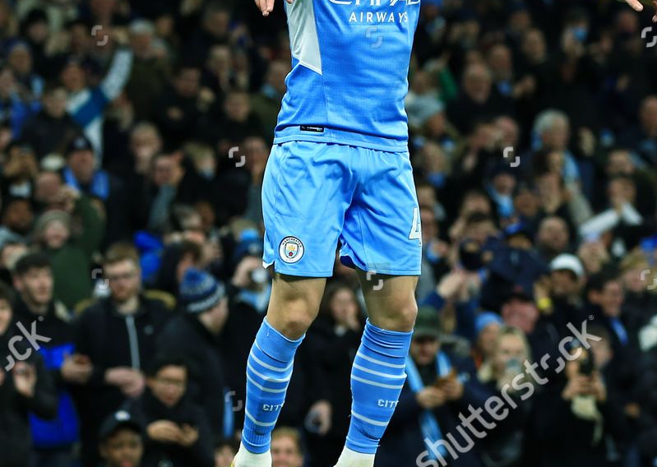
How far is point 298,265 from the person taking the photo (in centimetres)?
766

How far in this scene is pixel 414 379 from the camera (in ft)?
44.5

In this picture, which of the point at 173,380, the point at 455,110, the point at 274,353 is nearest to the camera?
the point at 274,353

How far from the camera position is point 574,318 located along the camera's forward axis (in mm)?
14509

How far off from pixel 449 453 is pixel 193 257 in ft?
7.87

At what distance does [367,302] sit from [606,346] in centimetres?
664

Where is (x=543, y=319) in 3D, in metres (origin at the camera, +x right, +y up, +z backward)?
(1.68, -0.67, -14.52)

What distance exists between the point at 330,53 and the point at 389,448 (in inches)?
234

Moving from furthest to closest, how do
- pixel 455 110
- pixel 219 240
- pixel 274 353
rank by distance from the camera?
pixel 455 110
pixel 219 240
pixel 274 353

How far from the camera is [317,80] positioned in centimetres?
783

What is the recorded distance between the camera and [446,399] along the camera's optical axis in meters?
13.4

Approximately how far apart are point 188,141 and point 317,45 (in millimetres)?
8604

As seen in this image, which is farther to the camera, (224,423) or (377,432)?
(224,423)

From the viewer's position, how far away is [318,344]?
44.3 feet

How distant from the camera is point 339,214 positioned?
777cm

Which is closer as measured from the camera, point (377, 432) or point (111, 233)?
point (377, 432)

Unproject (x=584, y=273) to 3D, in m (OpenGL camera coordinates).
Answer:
(2.13, -0.33, -15.52)

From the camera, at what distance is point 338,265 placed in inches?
611

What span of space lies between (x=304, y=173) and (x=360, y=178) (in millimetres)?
251

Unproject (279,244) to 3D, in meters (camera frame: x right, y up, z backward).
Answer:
(-0.20, -0.05, -7.68)

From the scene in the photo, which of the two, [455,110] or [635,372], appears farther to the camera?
[455,110]

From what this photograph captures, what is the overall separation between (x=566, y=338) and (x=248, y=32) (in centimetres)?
610

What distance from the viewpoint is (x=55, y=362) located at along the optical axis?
42.2ft
